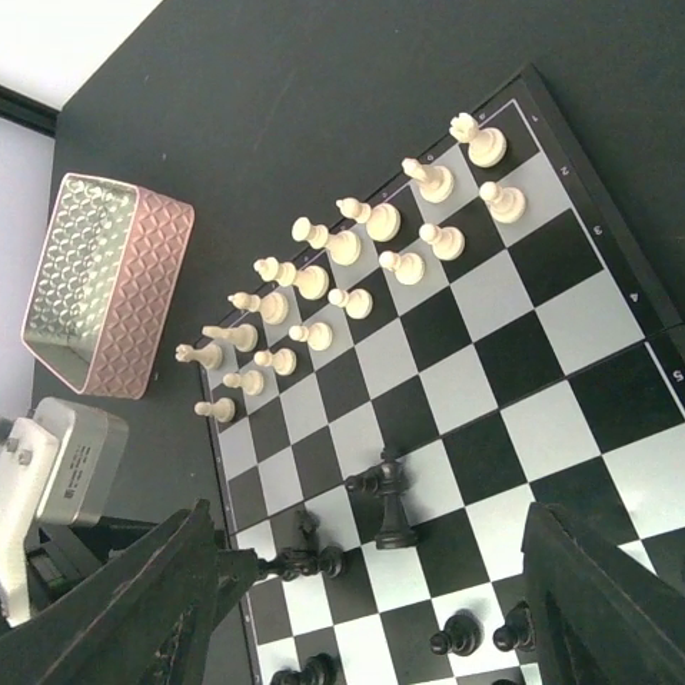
How far forward, along the gripper's axis, is the board at (x=538, y=371) from the tips of the jaws? In centimetres, please. Roughly is fine.

13 cm or so.

Say how far the tool tip is from the small black pawn at (x=459, y=638). In centimetres, please. Roughly is fine.

16 cm from the fingertips.

What direction, left or right, puts the gripper in line with the board at (x=538, y=371)?

Right, that's it.

